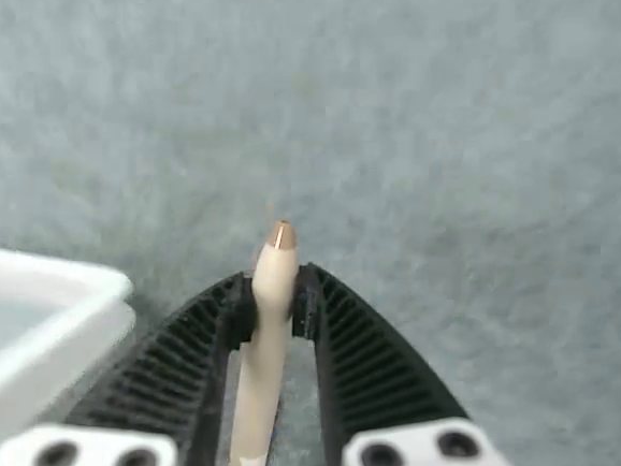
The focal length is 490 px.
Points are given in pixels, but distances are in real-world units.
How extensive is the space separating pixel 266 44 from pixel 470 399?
177mm

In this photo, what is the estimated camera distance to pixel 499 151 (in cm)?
21.2

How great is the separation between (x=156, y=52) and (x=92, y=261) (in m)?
0.094

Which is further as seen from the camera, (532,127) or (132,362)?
(532,127)

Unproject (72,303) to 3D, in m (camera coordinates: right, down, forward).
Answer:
(-0.097, 0.029, 0.199)

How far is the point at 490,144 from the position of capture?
0.695ft

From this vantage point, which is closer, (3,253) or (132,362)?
(132,362)

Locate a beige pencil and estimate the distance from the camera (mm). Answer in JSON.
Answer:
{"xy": [269, 339], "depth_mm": 136}

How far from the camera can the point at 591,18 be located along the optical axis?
8.28 inches

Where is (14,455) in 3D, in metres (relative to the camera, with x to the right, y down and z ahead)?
(-0.042, 0.032, 0.069)

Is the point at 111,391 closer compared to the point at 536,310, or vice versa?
the point at 111,391

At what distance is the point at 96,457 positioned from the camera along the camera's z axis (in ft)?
0.229

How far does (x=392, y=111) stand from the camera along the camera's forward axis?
0.210 m

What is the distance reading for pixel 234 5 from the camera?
0.678 feet

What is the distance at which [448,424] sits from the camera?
0.079 meters

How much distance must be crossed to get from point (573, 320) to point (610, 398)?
0.039 m

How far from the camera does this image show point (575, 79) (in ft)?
0.694
